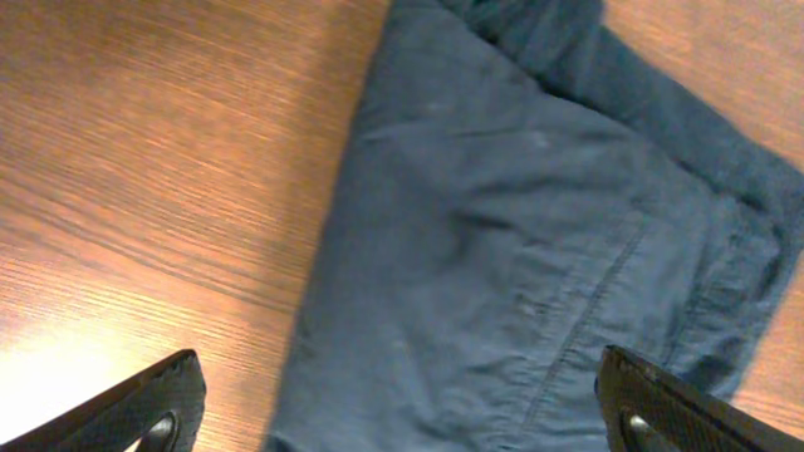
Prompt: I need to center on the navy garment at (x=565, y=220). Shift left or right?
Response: Aligning the TCP with the navy garment requires a shift to the right.

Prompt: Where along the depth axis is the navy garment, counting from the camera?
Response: The navy garment lies at roughly 23.6 cm from the camera.

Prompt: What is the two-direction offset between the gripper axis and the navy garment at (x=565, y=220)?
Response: Aligning the claw with the navy garment at (x=565, y=220) in the gripper's own frame takes 9.5 cm right and 2.8 cm down.

